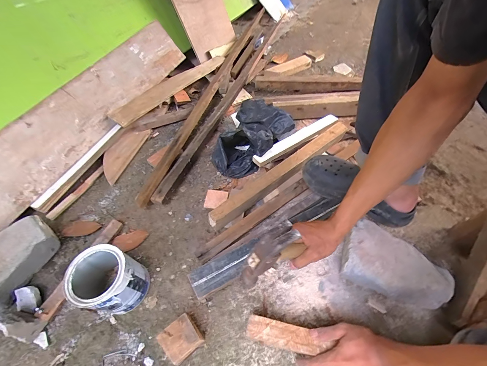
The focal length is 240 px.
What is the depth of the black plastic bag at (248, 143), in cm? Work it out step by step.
Endpoints: (275, 106), (225, 177)
Physical size ≈ 26.3 cm
Size in pixels = sqrt((275 - 225)^2 + (177 - 106)^2) = 87 px
Depth = focal length * physical size / size in pixels = 240 * 26.3 / 87 = 72.6 cm
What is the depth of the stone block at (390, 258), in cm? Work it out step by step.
Endpoints: (344, 240), (449, 300)
Physical size ≈ 26.3 cm
Size in pixels = sqrt((449 - 344)^2 + (300 - 240)^2) = 121 px
Depth = focal length * physical size / size in pixels = 240 * 26.3 / 121 = 52.2 cm
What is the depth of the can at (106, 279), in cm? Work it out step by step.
Endpoints: (63, 279), (150, 279)
Physical size ≈ 17.9 cm
Size in pixels = 150 - 63 = 87 px
Depth = focal length * physical size / size in pixels = 240 * 17.9 / 87 = 49.4 cm
